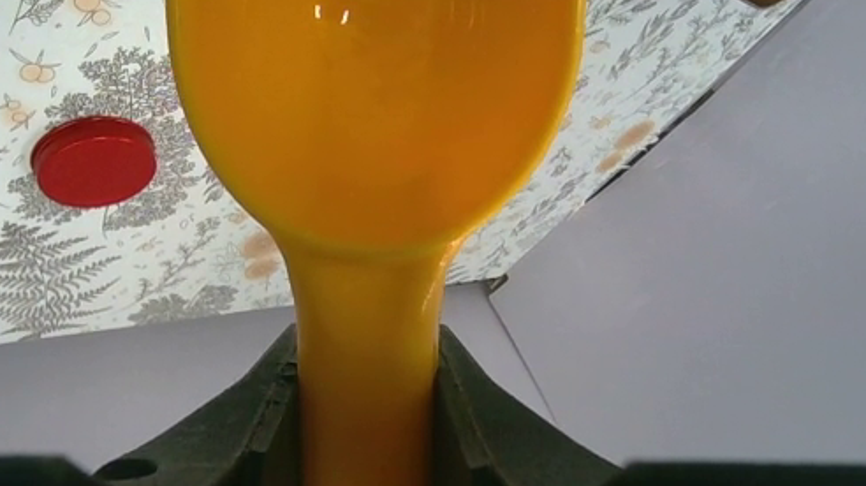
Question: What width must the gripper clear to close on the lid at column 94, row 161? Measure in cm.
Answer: 6.2

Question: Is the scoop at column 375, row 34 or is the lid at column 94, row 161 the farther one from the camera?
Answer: lid

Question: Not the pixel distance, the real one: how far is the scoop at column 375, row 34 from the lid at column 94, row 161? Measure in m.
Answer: 0.309

